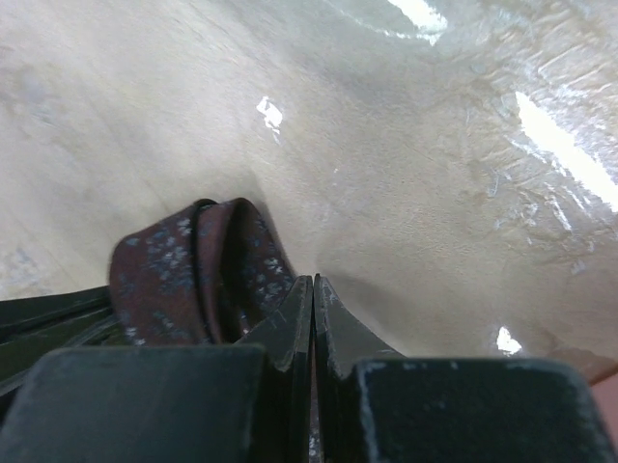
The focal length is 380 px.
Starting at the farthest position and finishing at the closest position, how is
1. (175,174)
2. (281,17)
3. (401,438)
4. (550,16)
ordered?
(175,174) → (281,17) → (550,16) → (401,438)

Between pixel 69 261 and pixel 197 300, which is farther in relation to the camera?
pixel 69 261

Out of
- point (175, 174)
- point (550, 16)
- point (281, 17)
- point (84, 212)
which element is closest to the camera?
point (550, 16)

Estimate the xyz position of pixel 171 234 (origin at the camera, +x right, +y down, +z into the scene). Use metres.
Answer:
(-0.055, -0.001, 0.144)

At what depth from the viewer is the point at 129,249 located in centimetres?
14.9

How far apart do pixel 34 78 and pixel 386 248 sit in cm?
19.2

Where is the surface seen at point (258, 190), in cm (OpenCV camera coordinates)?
(-2.5, -2.0, 16.3)

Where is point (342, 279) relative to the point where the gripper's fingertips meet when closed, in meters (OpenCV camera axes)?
(0.012, 0.000, 0.013)

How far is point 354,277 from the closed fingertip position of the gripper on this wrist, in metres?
0.020

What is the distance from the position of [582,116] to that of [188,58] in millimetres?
146

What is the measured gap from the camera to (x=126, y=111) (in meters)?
0.175

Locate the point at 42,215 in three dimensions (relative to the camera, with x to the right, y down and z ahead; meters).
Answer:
(-0.158, -0.013, 0.216)

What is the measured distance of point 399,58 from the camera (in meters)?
0.130

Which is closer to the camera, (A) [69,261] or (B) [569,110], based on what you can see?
(B) [569,110]

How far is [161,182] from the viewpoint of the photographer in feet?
0.589

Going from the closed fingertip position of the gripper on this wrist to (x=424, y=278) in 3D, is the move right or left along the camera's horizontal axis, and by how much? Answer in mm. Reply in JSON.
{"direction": "right", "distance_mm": 44}

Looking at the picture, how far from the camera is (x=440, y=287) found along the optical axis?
5.86 inches

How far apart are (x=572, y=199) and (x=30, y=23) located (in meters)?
0.244

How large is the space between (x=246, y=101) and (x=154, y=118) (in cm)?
4.8

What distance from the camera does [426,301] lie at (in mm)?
152

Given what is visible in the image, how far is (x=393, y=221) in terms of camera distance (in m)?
0.148

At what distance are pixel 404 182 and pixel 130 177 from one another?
13.2 cm

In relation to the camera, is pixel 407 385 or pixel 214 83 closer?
pixel 407 385

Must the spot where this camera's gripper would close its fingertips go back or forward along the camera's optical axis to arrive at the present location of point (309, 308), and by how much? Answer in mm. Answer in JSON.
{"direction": "back", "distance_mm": 41}

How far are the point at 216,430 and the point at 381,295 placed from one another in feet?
0.439

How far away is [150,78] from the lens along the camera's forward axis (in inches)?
6.51

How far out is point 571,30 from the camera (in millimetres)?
112
